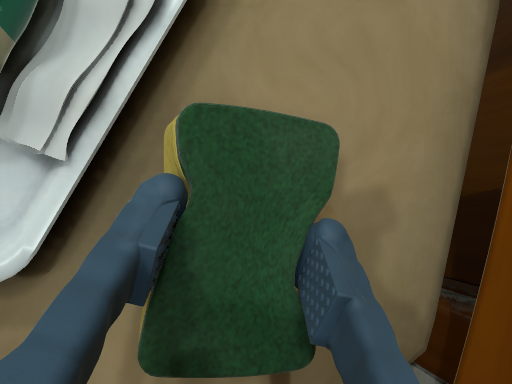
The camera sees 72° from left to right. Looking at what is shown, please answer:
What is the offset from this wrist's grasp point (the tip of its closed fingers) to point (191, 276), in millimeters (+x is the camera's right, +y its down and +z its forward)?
(-17, 13, -16)

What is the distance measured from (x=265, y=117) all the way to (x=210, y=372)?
0.299ft

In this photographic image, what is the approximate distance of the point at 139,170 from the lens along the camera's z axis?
177 mm

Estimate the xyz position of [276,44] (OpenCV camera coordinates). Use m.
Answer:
(0.011, -0.082, 0.198)

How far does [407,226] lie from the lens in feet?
0.710

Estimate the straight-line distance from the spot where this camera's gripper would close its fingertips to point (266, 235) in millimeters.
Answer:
11

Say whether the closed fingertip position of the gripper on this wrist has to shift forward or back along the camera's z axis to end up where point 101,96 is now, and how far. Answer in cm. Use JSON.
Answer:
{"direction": "forward", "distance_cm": 2.4}

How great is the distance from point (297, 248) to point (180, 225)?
0.141 feet

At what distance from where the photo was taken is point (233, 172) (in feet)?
0.409

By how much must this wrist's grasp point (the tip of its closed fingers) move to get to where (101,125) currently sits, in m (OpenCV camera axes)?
(-0.062, -0.044, 0.019)

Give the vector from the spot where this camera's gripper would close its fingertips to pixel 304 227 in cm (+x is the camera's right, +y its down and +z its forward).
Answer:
(2.3, -0.2, -0.5)

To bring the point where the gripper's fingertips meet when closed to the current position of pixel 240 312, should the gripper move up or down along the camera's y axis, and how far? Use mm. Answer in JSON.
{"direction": "down", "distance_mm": 27}

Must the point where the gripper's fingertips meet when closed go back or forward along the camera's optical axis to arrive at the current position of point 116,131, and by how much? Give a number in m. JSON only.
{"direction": "forward", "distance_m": 0.040}

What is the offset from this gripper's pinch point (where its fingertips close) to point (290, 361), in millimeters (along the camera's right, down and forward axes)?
(17, 45, -9)

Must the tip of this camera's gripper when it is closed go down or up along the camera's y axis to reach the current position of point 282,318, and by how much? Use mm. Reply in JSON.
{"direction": "down", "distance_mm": 30}

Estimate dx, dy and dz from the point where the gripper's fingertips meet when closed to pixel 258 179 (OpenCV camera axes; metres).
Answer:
(0.006, -0.020, -0.006)

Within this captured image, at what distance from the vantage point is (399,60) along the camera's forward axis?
21.8cm

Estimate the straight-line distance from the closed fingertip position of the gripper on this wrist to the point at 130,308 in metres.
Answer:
0.081

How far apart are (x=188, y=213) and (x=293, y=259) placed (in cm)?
4.1

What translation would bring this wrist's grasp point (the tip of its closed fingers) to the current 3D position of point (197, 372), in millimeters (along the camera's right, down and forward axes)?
(-15, 46, -15)
